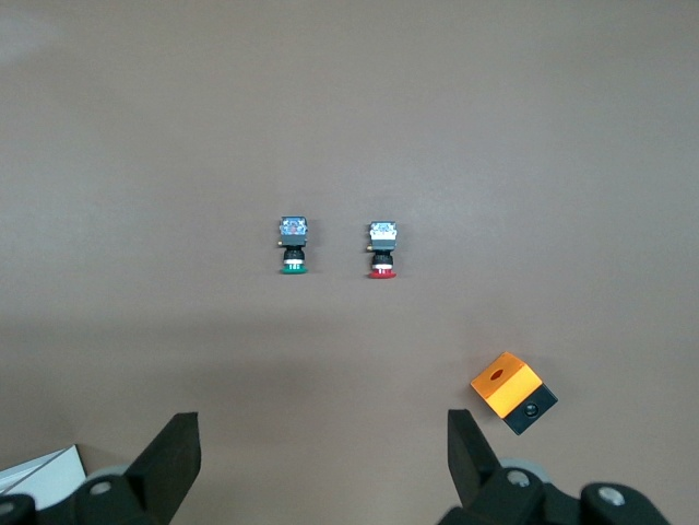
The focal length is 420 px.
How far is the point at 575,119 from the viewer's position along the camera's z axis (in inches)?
23.79

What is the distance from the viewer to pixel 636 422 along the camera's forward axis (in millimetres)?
620

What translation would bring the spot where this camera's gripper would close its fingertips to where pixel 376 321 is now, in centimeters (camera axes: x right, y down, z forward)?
(4.6, 2.3, 45.2)

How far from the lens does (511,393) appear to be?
1.778ft

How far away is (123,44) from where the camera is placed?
0.60 metres

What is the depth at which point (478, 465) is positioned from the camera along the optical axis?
115 millimetres

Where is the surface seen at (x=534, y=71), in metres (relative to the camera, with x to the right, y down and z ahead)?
(0.262, -0.276, 0.602)

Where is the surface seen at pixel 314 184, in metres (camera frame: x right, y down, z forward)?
(-0.055, -0.115, 0.609)

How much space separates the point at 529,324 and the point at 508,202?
179 millimetres

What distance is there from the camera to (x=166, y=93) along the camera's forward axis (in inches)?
23.78

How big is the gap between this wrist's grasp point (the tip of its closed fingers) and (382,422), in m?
0.49

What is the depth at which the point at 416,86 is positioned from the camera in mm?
603

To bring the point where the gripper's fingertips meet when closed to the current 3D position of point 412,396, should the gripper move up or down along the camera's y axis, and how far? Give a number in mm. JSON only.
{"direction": "down", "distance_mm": 134}

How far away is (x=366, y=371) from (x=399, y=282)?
138mm

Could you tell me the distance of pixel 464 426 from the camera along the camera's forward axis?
136 millimetres

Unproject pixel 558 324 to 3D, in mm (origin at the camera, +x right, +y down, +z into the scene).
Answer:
(302, 88, 615)

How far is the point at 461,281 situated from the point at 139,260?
1.541 ft

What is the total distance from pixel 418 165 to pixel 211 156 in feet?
0.98

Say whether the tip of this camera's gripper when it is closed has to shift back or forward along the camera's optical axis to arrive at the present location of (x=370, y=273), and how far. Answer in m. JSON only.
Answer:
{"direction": "forward", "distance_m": 0.450}

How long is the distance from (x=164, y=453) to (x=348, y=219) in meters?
0.51

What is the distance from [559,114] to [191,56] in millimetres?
536

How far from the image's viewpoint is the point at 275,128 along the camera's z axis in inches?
23.85
